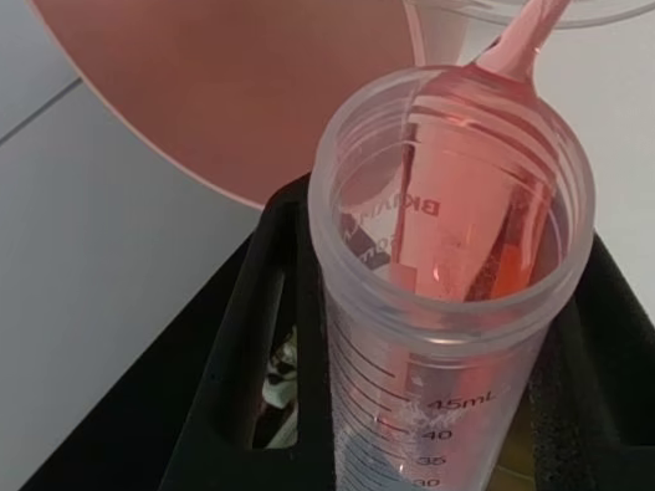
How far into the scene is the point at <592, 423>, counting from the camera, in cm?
Close to 8.0 centimetres.
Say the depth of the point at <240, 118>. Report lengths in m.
The point at <240, 118> sits about 0.278 metres away.
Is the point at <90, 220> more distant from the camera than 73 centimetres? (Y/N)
N.
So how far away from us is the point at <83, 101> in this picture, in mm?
About 452 millimetres.
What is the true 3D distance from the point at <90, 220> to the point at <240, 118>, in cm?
Roughly 28.4 centimetres.
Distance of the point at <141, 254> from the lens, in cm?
It's roughly 63.5 centimetres from the lens.
